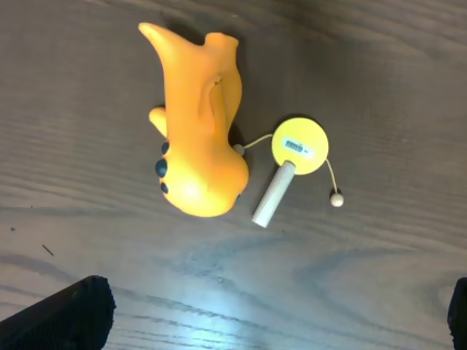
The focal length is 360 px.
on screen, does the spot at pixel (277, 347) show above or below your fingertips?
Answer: below
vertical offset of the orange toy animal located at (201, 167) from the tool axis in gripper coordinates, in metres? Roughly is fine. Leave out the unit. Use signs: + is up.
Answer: -0.04
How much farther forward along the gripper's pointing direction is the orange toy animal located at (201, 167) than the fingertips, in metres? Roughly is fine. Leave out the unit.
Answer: 0.16
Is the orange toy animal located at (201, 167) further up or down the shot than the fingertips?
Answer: up
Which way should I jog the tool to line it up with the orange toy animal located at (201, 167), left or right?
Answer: left
